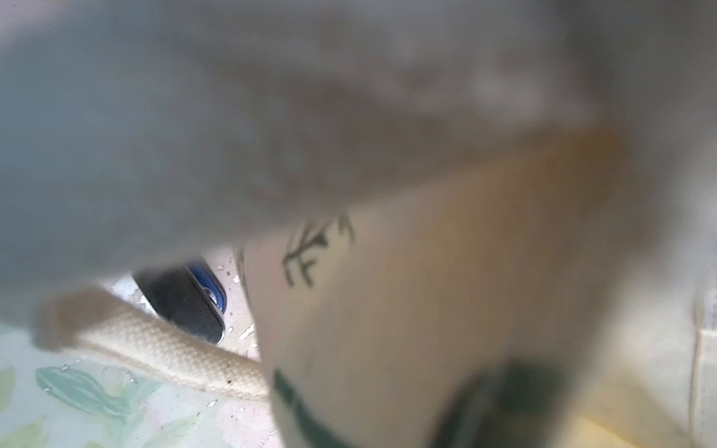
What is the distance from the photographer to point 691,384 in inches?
5.70

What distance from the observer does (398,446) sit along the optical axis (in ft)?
0.211

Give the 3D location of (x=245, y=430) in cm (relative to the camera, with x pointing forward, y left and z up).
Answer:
(32.9, 10.4, -18.1)

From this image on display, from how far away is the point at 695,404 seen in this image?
0.475ft

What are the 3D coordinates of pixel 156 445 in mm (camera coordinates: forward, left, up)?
(295, 163, -170)

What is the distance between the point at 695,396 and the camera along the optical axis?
0.145 metres

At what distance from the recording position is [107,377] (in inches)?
10.55

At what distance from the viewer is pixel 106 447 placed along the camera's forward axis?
27.8 centimetres

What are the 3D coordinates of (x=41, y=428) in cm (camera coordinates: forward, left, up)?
(25.7, 21.7, -13.3)

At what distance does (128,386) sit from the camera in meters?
0.276

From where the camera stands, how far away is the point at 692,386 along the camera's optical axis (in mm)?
145

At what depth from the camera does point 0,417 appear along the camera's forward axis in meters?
0.246
